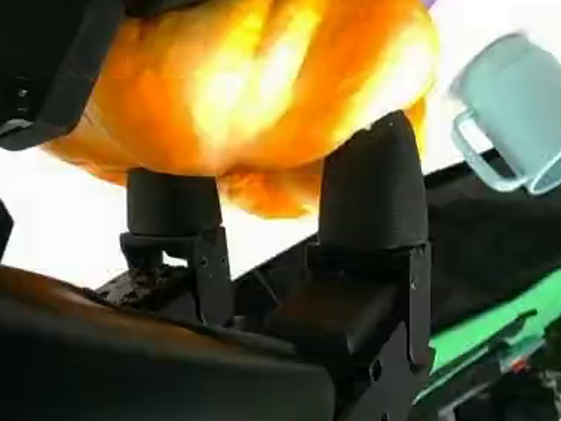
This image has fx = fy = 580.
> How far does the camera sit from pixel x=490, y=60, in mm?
It's about 390 mm away.
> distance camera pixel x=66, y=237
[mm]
About 321 mm from the camera.
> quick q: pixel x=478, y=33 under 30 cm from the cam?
no
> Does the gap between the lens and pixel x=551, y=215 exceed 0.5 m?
yes
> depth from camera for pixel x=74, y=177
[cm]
Pixel x=74, y=177 sits about 28.7 cm away.
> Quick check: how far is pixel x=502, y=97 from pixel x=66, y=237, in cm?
It comes to 28.6 cm.
